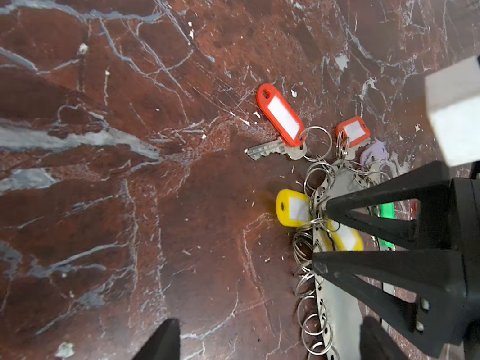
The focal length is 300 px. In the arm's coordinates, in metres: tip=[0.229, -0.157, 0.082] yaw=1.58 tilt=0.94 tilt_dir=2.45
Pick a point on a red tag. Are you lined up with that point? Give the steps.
Red tag: at (275, 107)
Spot straight below the gripper: (164, 298)
Error right in the picture ≈ 0.068 m
Error up in the picture ≈ 0.107 m
Picture right, in the arm's axes = (cos(yaw), sin(yaw)) = (cos(1.58), sin(1.58)) = (-0.009, 1.000)
Picture up, in the arm's axes = (-sin(yaw), cos(yaw)) = (-1.000, -0.009)
Move = error right × picture right + error up × picture up = 0.068 × (-0.009, 1.000) + 0.107 × (-1.000, -0.009) = (-0.108, 0.067) m
Target = tip + move = (0.229, -0.157) + (-0.108, 0.067) = (0.121, -0.090) m
Length of the move = √((-0.108)² + 0.067²) = 0.127 m
Lined up (within 0.02 m)? 0.127 ≥ 0.02, so no
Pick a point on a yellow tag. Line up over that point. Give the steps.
Yellow tag: at (292, 202)
Spot straight below the gripper: (164, 298)
Error right in the picture ≈ 0.081 m
Error up in the picture ≈ 0.047 m
Picture right, in the arm's axes = (cos(yaw), sin(yaw)) = (cos(1.58), sin(1.58)) = (-0.009, 1.000)
Picture up, in the arm's axes = (-sin(yaw), cos(yaw)) = (-1.000, -0.009)
Move = error right × picture right + error up × picture up = 0.081 × (-0.009, 1.000) + 0.047 × (-1.000, -0.009) = (-0.048, 0.081) m
Target = tip + move = (0.229, -0.157) + (-0.048, 0.081) = (0.181, -0.076) m
Length of the move = √((-0.048)² + 0.081²) = 0.094 m
Already lined up (within 0.02 m)? 0.094 ≥ 0.02, so no
